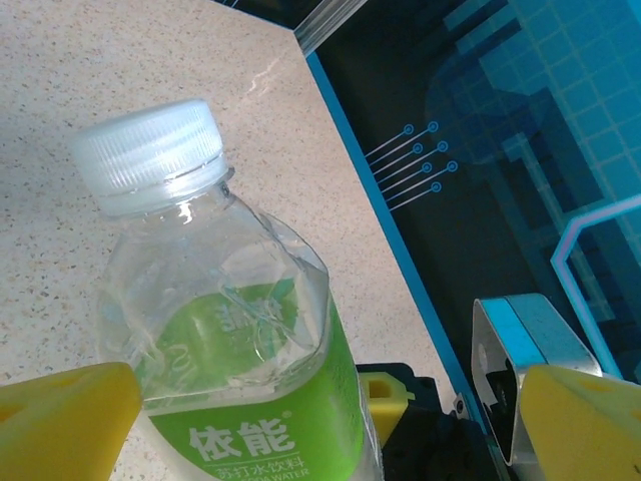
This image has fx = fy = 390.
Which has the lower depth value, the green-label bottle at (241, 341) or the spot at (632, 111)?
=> The green-label bottle at (241, 341)
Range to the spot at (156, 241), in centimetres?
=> 9.0 centimetres
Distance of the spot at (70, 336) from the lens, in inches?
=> 10.9 inches
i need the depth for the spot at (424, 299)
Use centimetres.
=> 68.1 centimetres
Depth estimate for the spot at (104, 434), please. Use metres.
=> 0.083 metres
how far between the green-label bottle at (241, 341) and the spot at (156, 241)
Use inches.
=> 1.2 inches
